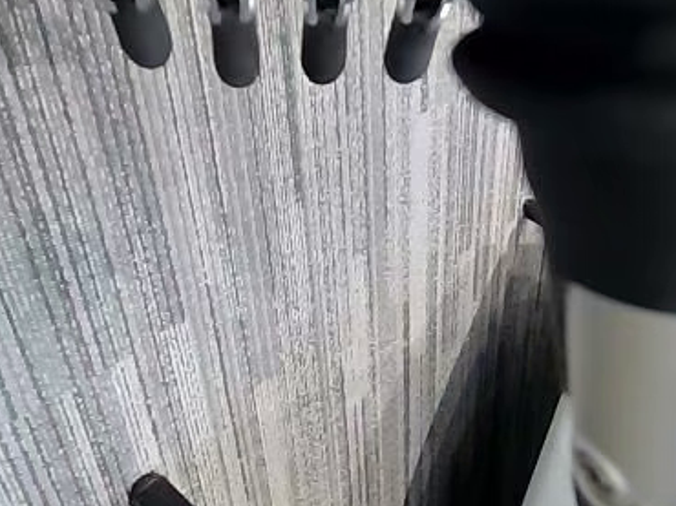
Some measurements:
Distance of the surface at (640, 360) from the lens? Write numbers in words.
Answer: Sixty-six millimetres
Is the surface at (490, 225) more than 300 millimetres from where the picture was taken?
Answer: Yes
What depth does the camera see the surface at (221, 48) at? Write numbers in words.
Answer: One hundred sixty-one millimetres
